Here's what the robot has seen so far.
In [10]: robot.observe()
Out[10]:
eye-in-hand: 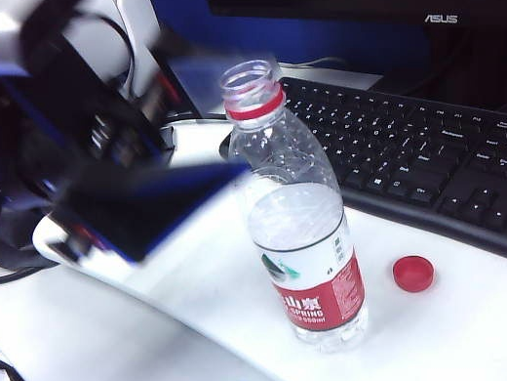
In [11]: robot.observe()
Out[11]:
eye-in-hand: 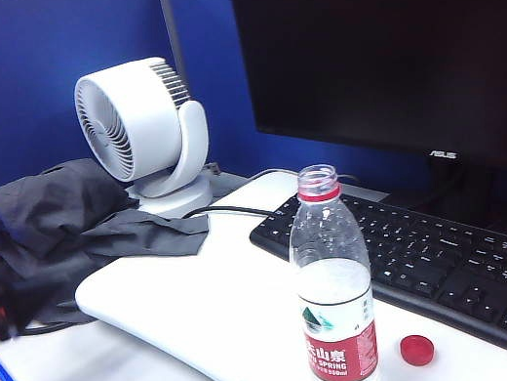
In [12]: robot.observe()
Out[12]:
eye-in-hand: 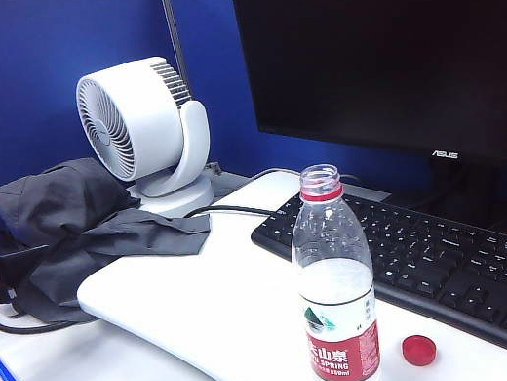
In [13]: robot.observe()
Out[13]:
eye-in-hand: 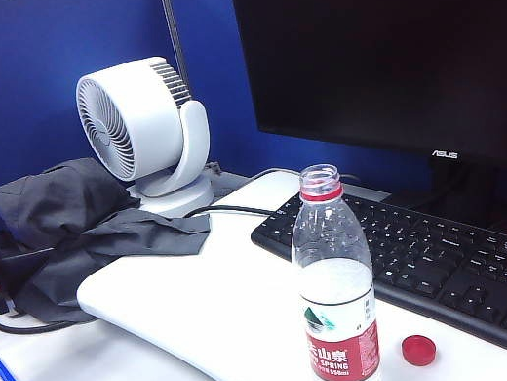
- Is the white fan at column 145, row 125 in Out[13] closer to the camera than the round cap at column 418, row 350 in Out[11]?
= No
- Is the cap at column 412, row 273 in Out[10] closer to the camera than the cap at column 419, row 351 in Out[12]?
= Yes
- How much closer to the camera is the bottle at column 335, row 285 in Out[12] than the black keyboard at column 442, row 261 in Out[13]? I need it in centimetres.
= 19.2
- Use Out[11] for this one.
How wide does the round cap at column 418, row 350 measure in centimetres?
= 3.2
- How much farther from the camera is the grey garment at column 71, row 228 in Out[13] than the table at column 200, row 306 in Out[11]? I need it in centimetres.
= 10.4
